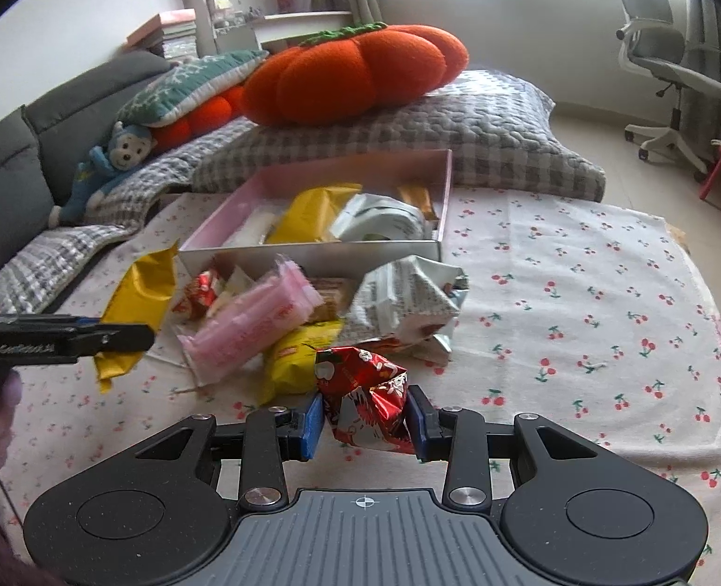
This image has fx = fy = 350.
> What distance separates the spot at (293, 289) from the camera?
approximately 21.7 cm
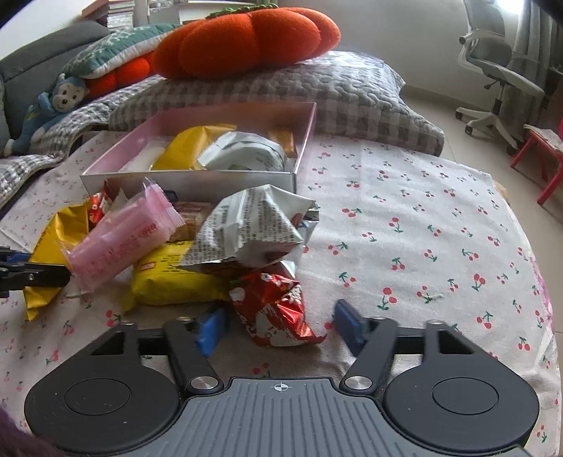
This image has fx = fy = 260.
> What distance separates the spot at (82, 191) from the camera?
approximately 29.8 cm
